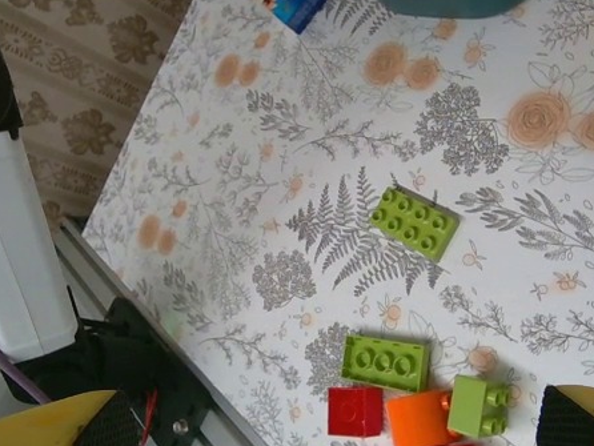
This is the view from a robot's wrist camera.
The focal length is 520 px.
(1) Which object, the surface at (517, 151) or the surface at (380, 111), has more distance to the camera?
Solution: surface at (380, 111)
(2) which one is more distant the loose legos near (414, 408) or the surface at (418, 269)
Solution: surface at (418, 269)
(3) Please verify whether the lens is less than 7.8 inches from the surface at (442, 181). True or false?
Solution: false
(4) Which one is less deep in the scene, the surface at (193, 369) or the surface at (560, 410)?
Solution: surface at (560, 410)
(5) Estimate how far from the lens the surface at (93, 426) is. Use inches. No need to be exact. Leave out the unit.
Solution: 3
